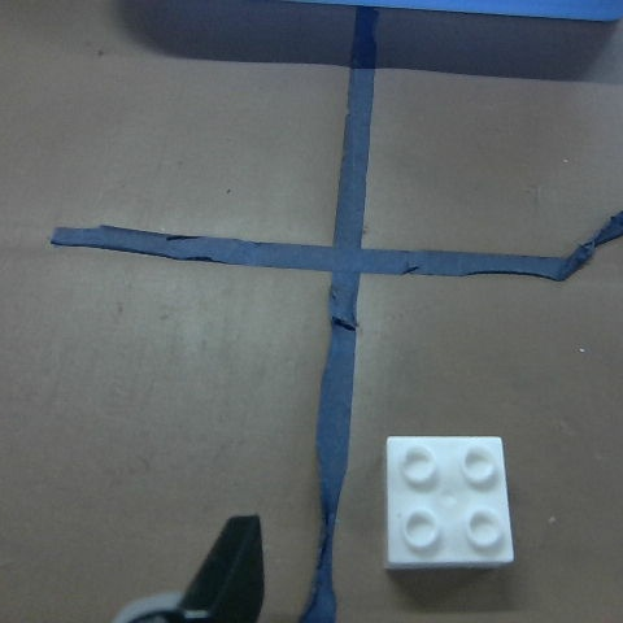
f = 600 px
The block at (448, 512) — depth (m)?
Approximately 0.158 m.
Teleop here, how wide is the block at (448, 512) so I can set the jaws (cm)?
About 3.1 cm, judging by the image.
